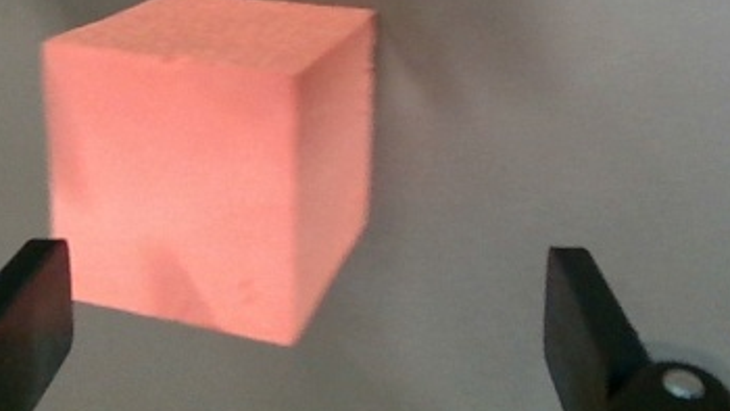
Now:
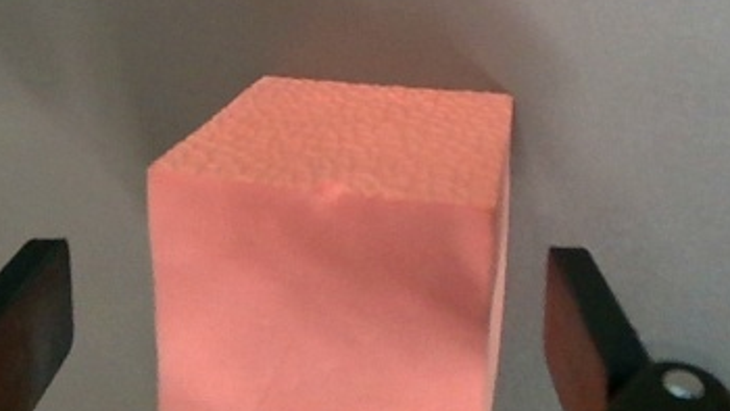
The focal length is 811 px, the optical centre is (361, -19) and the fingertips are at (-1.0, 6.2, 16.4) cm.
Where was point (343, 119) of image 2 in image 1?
[219, 19]
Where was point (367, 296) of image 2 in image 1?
[207, 142]
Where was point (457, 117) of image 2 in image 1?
[314, 22]
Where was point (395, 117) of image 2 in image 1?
[263, 20]
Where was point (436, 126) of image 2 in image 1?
[293, 26]
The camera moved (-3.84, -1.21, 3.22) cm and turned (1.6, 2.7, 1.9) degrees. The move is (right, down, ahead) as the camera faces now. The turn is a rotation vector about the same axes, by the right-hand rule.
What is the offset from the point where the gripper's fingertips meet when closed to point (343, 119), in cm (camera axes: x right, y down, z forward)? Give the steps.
Same point in image 1: (219, 19)
Lens distortion: small
With the camera's turn undone = (219, 19) rotated by (-1.6, -2.7, -1.9) degrees = (181, 48)
Shift in x = 181 − 343 = -162 px
Pixels from centre = 181 − 361 = -180 px
Depth = (focal length × move right − pixels from centre × move ahead) ÷ shift = (811 × (-3.84) − (-180) × 3.22) ÷ (-162) = (-3114.24 − (-579.6)) ÷ (-162) = -2534.64 ÷ (-162) = 15.6 cm
Right of the camera = (x − centre x) × depth ÷ focal length = (343 − 361) × 15.6 ÷ 811 = -0.3 cm
Down from the camera = (y − centre y) × depth ÷ focal length = (119 − (-19)) × 15.6 ÷ 811 = 2.7 cm
From the fingertips = (right, down, depth) − fingertips = (-0.3, 2.7, 15.6) − (-1.0, 6.2, 16.4) = (0.7, -3.5, -0.8) cm
Is that point where the fingertips would close? no
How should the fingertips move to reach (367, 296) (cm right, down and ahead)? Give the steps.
Same point in image 1: (207, 142)
Lens distortion: small
With the camera's turn undone = (207, 142) rotated by (-1.6, -2.7, -1.9) degrees = (172, 173)
Shift in x = 172 − 367 = -195 px
Pixels from centre = 172 − 361 = -189 px
Depth = (focal length × move right − pixels from centre × move ahead) ÷ shift = (811 × (-3.84) − (-189) × 3.22) ÷ (-195) = (-3114.24 − (-608.58)) ÷ (-195) = -2505.66 ÷ (-195) = 12.8 cm
Right of the camera = (x − centre x) × depth ÷ focal length = (367 − 361) × 12.8 ÷ 811 = 0.1 cm
Down from the camera = (y − centre y) × depth ÷ focal length = (296 − (-19)) × 12.8 ÷ 811 = 5.0 cm
From the fingertips = (right, down, depth) − fingertips = (0.1, 5.0, 12.8) − (-1.0, 6.2, 16.4) = (1.1, -1.2, -3.6) cm
Is that point where the fingertips would close? maybe
